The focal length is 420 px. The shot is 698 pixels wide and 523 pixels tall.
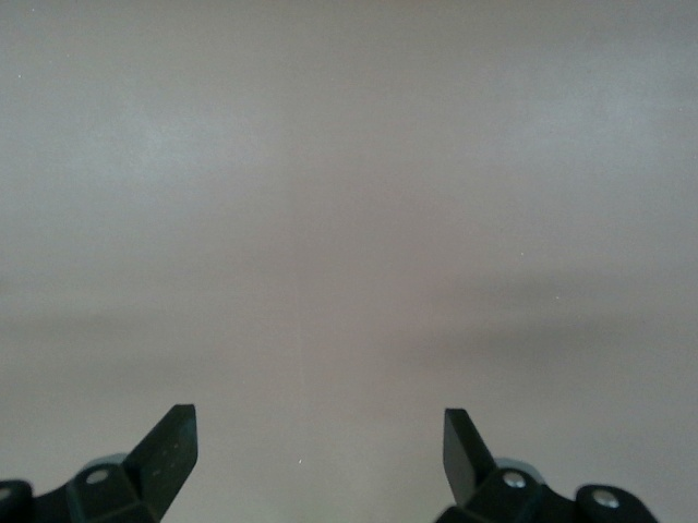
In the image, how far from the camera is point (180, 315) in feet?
1.859

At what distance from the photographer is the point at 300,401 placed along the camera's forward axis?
23.13 inches

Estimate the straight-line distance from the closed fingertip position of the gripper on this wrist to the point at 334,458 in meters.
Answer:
0.491

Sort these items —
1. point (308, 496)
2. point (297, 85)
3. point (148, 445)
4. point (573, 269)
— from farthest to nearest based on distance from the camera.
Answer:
point (308, 496), point (573, 269), point (297, 85), point (148, 445)

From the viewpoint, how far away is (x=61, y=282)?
55.8 centimetres

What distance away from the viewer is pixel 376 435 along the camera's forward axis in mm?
597

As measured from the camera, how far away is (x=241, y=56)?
0.513 metres

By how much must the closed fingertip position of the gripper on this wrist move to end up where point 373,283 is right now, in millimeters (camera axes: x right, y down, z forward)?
(40, -32, 396)

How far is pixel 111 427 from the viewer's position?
1.946ft

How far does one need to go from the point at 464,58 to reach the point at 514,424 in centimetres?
49.5

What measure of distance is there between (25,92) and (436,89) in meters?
0.510

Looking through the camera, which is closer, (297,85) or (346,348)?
(297,85)

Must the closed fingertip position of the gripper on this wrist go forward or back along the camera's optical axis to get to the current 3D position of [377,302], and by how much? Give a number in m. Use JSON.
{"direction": "forward", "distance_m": 0.400}

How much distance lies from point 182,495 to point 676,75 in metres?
0.872

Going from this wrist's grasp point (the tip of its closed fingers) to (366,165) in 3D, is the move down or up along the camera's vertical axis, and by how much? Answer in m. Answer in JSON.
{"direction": "up", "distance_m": 0.185}

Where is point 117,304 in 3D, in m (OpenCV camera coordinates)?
(-0.315, 0.056, 0.564)

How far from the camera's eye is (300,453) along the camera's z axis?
60.1 centimetres

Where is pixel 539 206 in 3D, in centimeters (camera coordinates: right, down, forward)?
(24.3, -7.4, 54.4)

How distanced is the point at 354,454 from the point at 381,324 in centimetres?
19.8

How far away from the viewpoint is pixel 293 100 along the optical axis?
52.3 cm

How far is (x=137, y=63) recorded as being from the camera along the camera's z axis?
20.21 inches

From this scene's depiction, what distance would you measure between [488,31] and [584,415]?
531mm

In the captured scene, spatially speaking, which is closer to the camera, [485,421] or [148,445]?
[148,445]

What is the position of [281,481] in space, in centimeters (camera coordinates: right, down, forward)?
(-10.1, 31.7, 60.9)

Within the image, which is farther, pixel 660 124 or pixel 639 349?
pixel 639 349

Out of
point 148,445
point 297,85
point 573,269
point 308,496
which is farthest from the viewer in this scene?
point 308,496

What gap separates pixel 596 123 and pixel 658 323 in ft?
0.930
